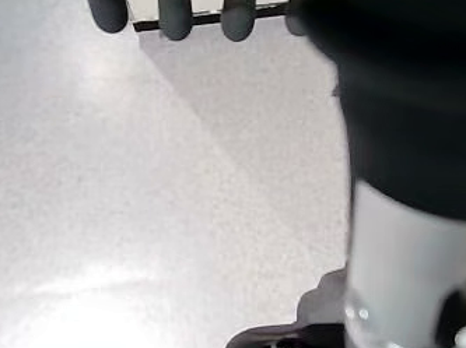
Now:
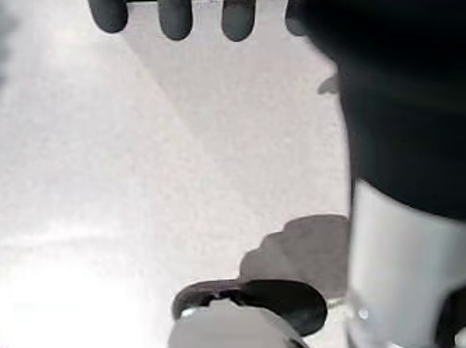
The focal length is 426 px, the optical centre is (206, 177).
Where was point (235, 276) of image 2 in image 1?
[292, 320]
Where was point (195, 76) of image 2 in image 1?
[234, 102]
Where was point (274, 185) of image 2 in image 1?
[328, 216]
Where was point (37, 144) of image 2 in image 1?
[72, 183]
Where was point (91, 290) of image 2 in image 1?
[135, 339]
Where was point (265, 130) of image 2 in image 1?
[313, 156]
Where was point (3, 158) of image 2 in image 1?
[38, 199]
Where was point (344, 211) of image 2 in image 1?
hidden
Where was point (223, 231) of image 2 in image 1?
[274, 269]
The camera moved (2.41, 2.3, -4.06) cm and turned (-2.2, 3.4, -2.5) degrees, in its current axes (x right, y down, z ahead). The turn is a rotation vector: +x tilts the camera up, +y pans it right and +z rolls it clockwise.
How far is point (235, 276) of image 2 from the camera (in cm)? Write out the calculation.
In image 1: (292, 320)
Lens distortion: small
With the camera's turn undone = (292, 320) rotated by (2.2, -3.4, 2.5) degrees = (259, 304)
Disparity in y = 304 - 276 = 28 px
Pixels from centre = 304 - 177 = 127 px
Depth = (focal length * move down - pixels from centre * move ahead) / disparity = (426 * 2.3 - 127 * (-4.06)) / 28 = (979.8 - (-515.62)) / 28 = 1495.42 / 28 = 53.4 cm
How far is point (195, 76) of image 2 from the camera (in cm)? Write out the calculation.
In image 1: (234, 102)
Lens distortion: small
With the camera's turn undone = (234, 102) rotated by (2.2, -3.4, 2.5) degrees = (212, 86)
Disparity in x = 212 - 195 = 17 px
Pixels from centre = 212 - 206 = 6 px
Depth = (focal length * move right - pixels from centre * move ahead) / disparity = (426 * 2.41 - 6 * (-4.06)) / 17 = (1026.66 - (-24.36)) / 17 = 1051.02 / 17 = 61.8 cm
